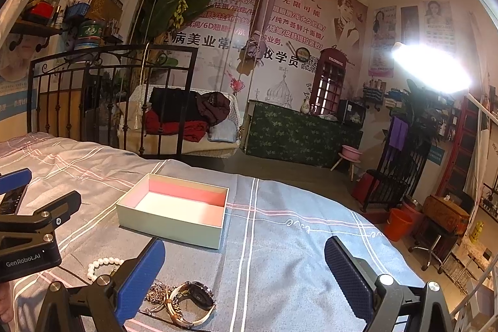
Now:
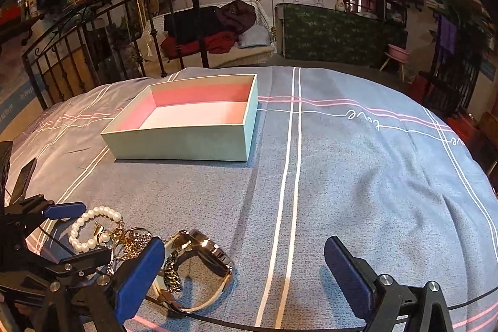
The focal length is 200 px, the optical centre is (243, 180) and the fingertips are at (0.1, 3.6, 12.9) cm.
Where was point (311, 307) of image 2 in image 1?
[259, 324]
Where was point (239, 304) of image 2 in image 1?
[219, 324]
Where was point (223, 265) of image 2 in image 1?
[211, 301]
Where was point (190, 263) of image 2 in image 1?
[187, 302]
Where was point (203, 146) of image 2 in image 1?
[192, 235]
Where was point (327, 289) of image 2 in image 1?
[267, 317]
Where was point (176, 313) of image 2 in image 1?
[181, 327]
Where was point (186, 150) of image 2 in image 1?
[178, 235]
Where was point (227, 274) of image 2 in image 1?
[212, 306]
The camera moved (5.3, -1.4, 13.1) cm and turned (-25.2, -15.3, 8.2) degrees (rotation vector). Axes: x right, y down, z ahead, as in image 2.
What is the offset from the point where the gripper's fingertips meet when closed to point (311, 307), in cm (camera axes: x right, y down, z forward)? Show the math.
Match in image 1: (259, 324)
Lens distortion: too large to triangulate
Depth by eye ≈ 11.0 cm
Right of the camera ≈ 4.7 cm
Down from the camera ≈ 8.7 cm
From the fingertips = (right, down, depth) - fingertips = (4.7, 8.7, 11.0) - (0.1, 3.6, 12.9) = (4.6, 5.1, -1.9) cm
Between the fingers? no
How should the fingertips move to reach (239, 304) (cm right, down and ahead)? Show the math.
Match in image 1: (219, 324)
Lens distortion: too large to triangulate
Depth by eye ≈ 12.1 cm
Right of the camera ≈ -0.2 cm
Down from the camera ≈ 8.7 cm
From the fingertips = (right, down, depth) - fingertips = (-0.2, 8.7, 12.1) - (0.1, 3.6, 12.9) = (-0.3, 5.1, -0.8) cm
Between the fingers? no
